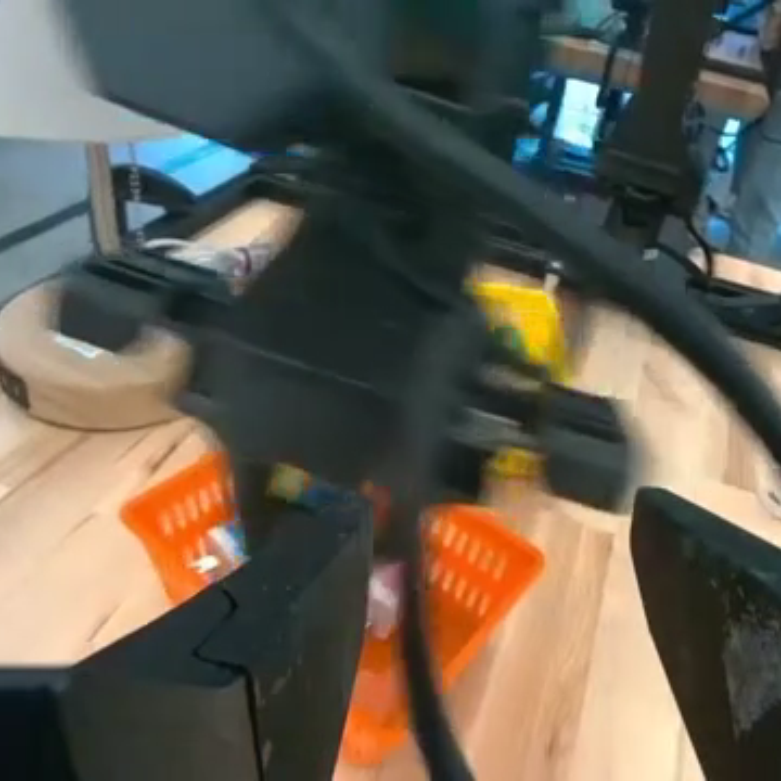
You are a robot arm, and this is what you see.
Would lining up on the tan roll mean heading right? Reply YES or NO.
NO

Camera-to-tan roll range? No need to be exact.
394 mm

Under 100 mm from my fingertips to the orange bin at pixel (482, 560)? Reply YES or NO.
NO

